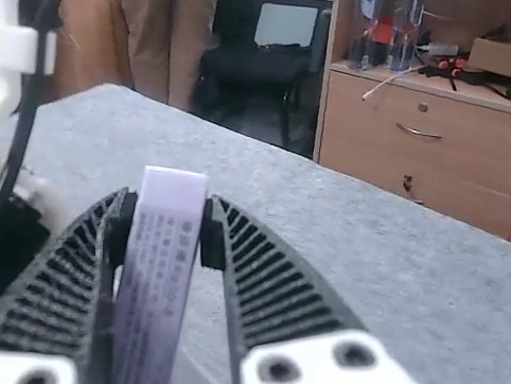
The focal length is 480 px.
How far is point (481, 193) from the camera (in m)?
1.126
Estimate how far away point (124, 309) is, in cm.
11.6
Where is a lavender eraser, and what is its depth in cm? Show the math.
Pixel: (154, 276)
Opposite edges: (121, 274), (189, 288)
Apparent size = √((189 - 121)² + (288 - 274)²) = 69 px
True size ≈ 1.7 cm
Depth = focal length × true size / apparent size = 480 × 1.7 / 69 = 11.8 cm
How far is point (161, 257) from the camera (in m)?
0.119
